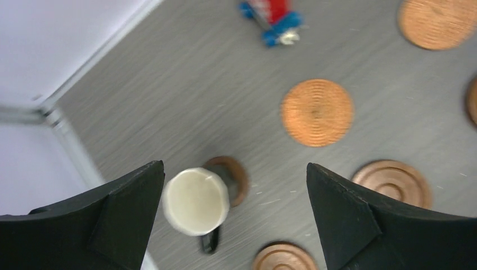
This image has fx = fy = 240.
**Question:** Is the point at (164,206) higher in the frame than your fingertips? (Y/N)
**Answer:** N

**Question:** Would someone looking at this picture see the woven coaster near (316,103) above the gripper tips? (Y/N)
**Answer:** Y

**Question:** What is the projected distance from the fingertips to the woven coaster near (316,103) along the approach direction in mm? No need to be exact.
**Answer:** 206 mm

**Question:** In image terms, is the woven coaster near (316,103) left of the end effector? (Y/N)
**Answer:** N

